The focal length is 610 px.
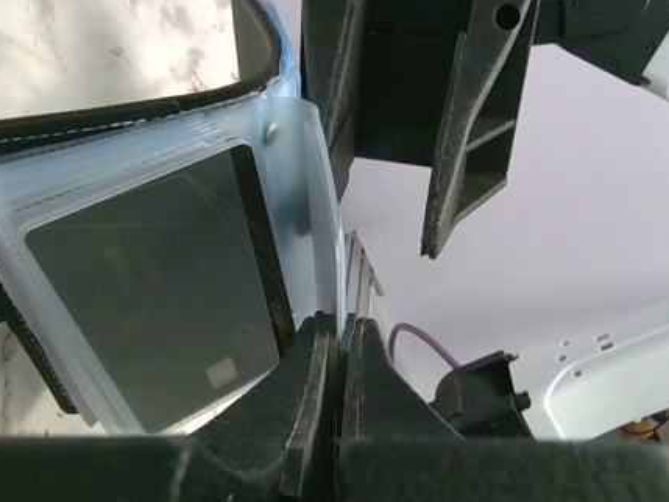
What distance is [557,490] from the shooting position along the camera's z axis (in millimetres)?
31

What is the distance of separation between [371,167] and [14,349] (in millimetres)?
487

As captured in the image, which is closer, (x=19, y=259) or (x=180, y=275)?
(x=19, y=259)

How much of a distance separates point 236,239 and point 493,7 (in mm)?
109

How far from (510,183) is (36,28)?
0.495 meters

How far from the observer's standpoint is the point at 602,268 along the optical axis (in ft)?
2.286

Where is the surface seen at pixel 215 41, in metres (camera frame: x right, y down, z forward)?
(-0.092, -0.165, 0.485)

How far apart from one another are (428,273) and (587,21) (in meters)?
0.476

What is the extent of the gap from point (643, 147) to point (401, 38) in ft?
1.609

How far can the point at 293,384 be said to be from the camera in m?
0.097

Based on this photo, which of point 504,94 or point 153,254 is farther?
point 504,94

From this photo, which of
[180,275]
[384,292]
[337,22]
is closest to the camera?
[180,275]

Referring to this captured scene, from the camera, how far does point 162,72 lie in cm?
37.8

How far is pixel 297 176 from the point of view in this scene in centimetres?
16.1

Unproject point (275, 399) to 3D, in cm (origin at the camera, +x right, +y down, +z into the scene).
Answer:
(-0.9, 2.2, 9.1)

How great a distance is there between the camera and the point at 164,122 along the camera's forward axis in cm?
14.4

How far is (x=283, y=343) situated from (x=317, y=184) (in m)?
0.052

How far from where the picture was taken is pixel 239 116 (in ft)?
0.490

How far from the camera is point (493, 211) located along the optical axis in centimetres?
67.1

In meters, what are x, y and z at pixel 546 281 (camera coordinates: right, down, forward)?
(0.253, 0.036, 0.713)

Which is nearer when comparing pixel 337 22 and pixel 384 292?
pixel 337 22

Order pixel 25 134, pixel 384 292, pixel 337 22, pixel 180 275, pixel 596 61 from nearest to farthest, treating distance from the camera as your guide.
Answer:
pixel 25 134 → pixel 180 275 → pixel 337 22 → pixel 596 61 → pixel 384 292

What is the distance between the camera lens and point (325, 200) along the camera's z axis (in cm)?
15.6
